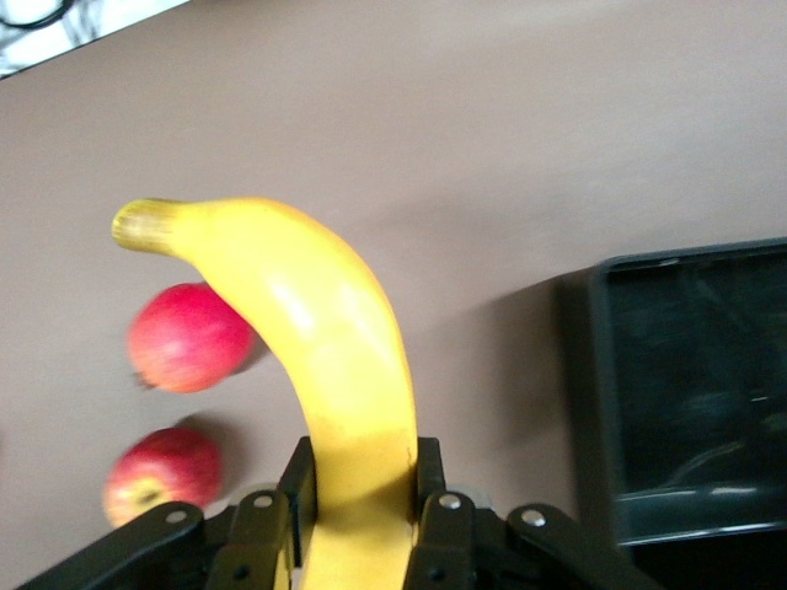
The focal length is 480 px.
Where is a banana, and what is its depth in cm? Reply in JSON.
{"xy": [277, 264], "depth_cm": 13.3}
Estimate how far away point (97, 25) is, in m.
0.364
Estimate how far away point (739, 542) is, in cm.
37.3
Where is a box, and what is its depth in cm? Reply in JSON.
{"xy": [673, 337], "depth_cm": 37.1}
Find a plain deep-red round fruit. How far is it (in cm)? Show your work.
Location: (189, 338)
Endpoints: (147, 304), (222, 379)
Size in the image = sqrt((222 - 147)**2 + (379 - 304)**2) = 106 px
Physical size ~ 7.0 cm
Distance = focal length * physical size / size in the image = 480 * 7.0 / 106 = 31.7 cm
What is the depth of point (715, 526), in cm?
37.8
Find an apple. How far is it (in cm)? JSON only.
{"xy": [174, 466], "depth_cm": 31.9}
